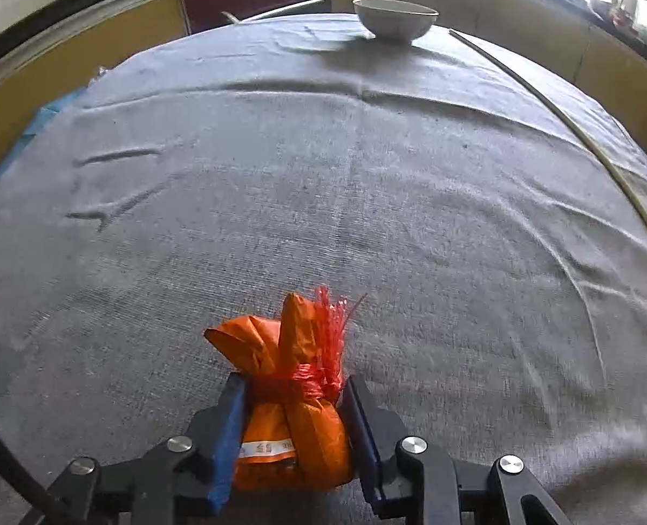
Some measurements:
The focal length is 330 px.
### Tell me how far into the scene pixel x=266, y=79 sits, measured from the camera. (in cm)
29.6 centimeters

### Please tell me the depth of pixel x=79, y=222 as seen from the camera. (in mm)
186 millimeters

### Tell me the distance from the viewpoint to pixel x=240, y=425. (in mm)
92 millimeters

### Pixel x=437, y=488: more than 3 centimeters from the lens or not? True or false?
True

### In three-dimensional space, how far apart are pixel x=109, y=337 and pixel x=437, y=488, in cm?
15.6 centimeters

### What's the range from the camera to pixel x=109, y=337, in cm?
13.8 centimeters

